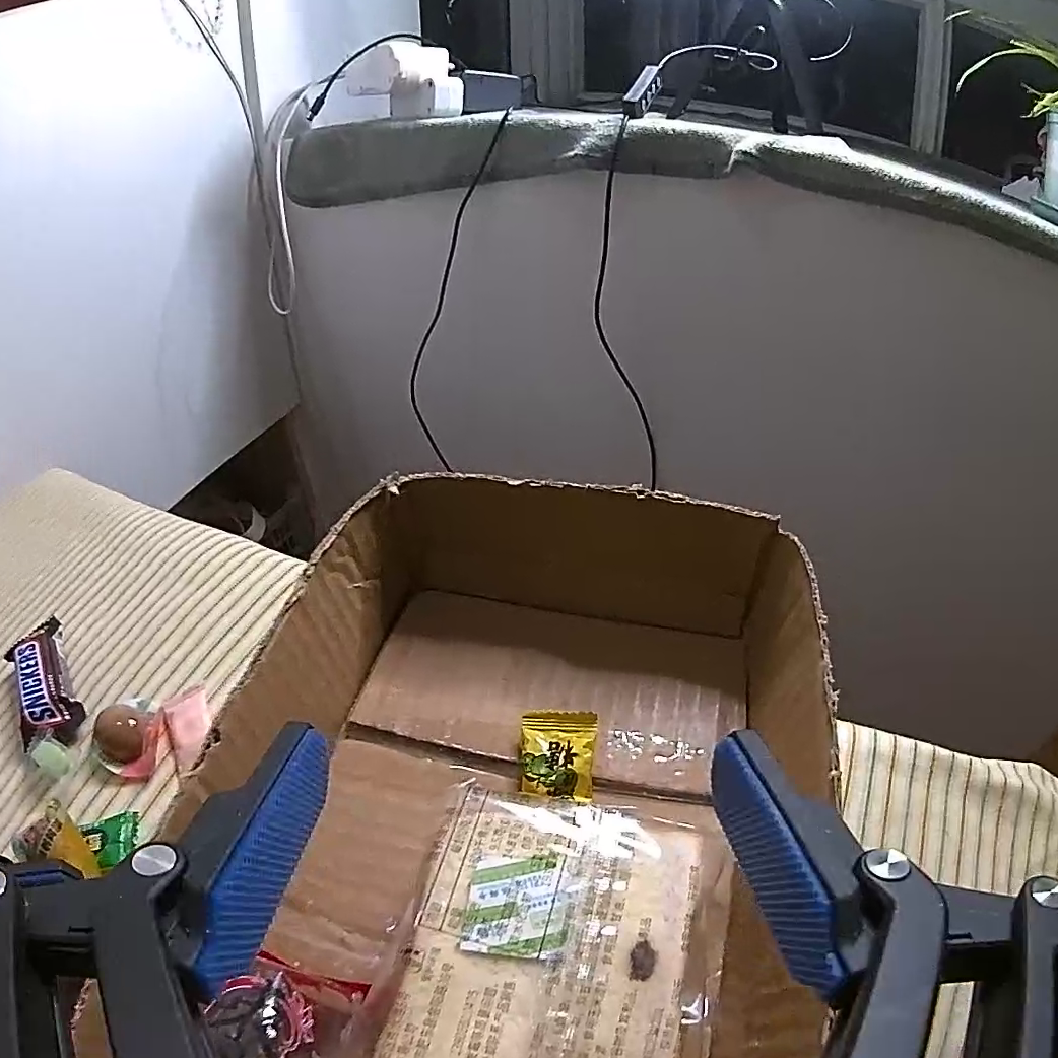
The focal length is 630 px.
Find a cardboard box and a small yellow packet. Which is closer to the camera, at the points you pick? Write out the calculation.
Cardboard box: at (451, 606), depth ≈ 27.7 cm
Small yellow packet: at (558, 739), depth ≈ 21.5 cm
Compare the depths: 21.5 < 27.7
Answer: small yellow packet
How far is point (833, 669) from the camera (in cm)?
58.8
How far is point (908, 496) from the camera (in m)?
0.441
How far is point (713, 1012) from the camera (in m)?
0.145
